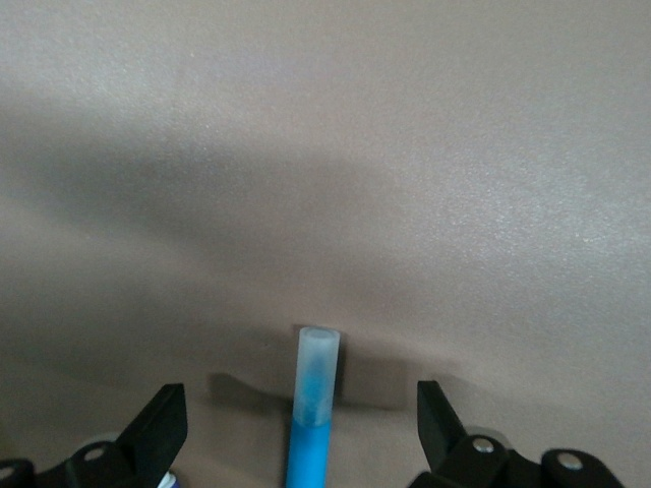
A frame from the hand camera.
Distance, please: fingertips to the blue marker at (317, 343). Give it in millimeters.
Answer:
Roughly 28 millimetres
